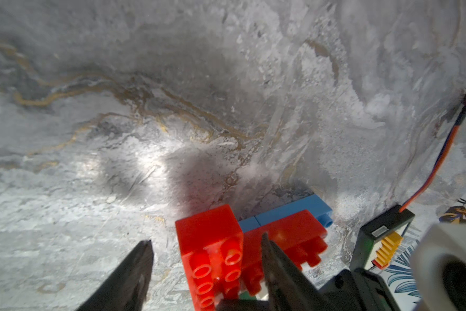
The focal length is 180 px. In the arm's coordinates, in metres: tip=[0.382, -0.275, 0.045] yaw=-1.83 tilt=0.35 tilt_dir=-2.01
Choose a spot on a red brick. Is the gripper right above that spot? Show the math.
Red brick: at (210, 248)
Where the gripper would land: (207, 251)
Offset right in the picture ≈ 0.002 m
Offset up in the picture ≈ 0.001 m
Picture right, in the arm's axes = (cos(yaw), sin(yaw)) = (cos(-1.83), sin(-1.83)) = (-0.256, -0.967)
Picture up, in the arm's axes = (-sin(yaw), cos(yaw)) = (0.967, -0.256)
Move = offset right × picture right + offset up × picture up = 0.002 × (-0.256, -0.967) + 0.001 × (0.967, -0.256) = (0.000, -0.002) m
New position = tip + move = (0.382, -0.275) + (0.000, -0.002) = (0.382, -0.277) m
Length of the move = √(0.000² + (-0.002)²) = 0.002 m
Lined up (within 0.02 m)? 0.002 < 0.02, so yes
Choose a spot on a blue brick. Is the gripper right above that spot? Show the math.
Blue brick: at (301, 205)
Where the gripper would land: (207, 251)
Offset right in the picture ≈ 0.092 m
Offset up in the picture ≈ -0.022 m, ignoring height (the point only appears above the landing spot because of the viewpoint)
Picture right, in the arm's axes = (cos(yaw), sin(yaw)) = (cos(-1.83), sin(-1.83)) = (-0.256, -0.967)
Picture up, in the arm's axes = (-sin(yaw), cos(yaw)) = (0.967, -0.256)
Move = offset right × picture right + offset up × picture up = 0.092 × (-0.256, -0.967) + (-0.022) × (0.967, -0.256) = (-0.045, -0.083) m
New position = tip + move = (0.382, -0.275) + (-0.045, -0.083) = (0.337, -0.358) m
Length of the move = √((-0.045)² + (-0.083)²) = 0.094 m
Lined up (within 0.02 m)? 0.094 ≥ 0.02, so no
